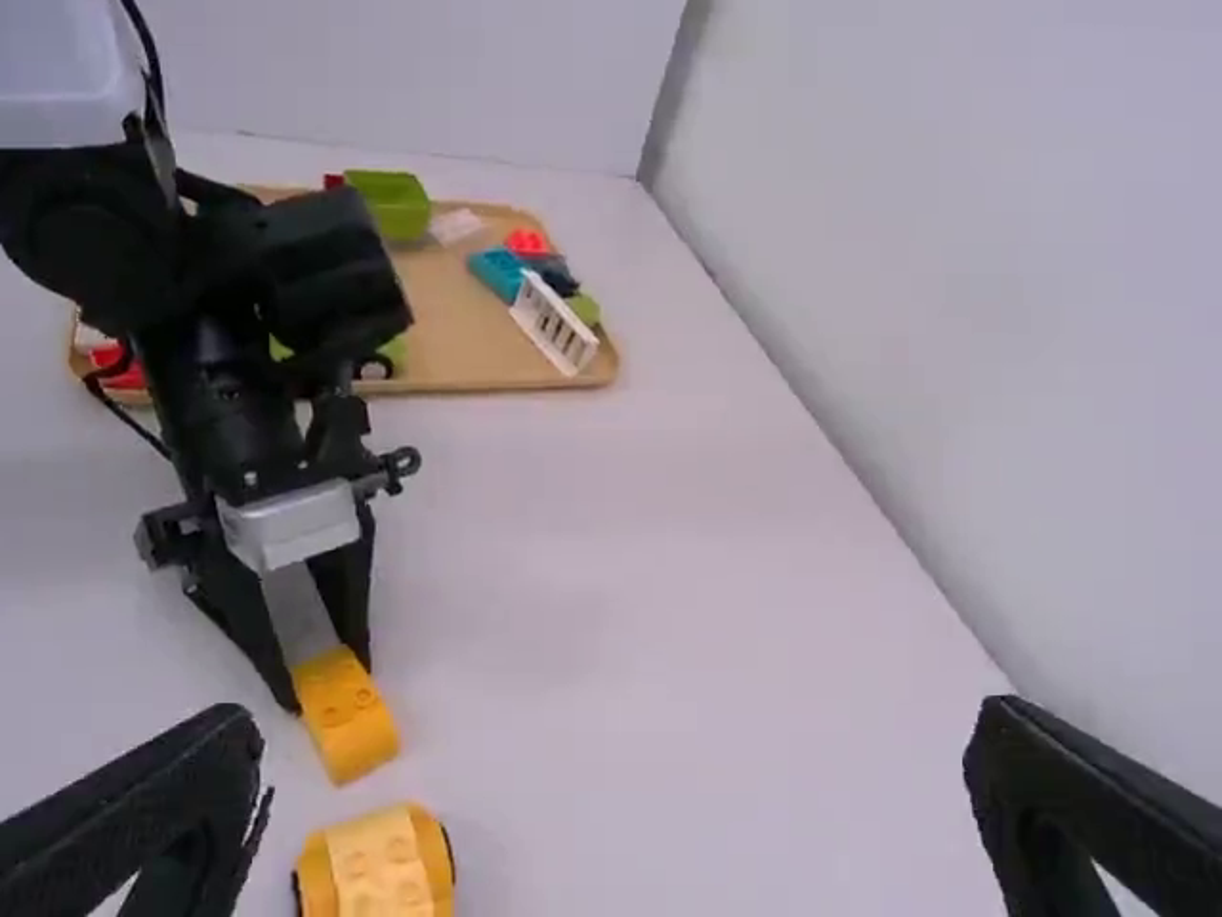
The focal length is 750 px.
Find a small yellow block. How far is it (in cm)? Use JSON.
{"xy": [346, 715], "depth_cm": 33.7}
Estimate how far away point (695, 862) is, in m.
0.356
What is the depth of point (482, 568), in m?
0.444
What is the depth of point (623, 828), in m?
0.358
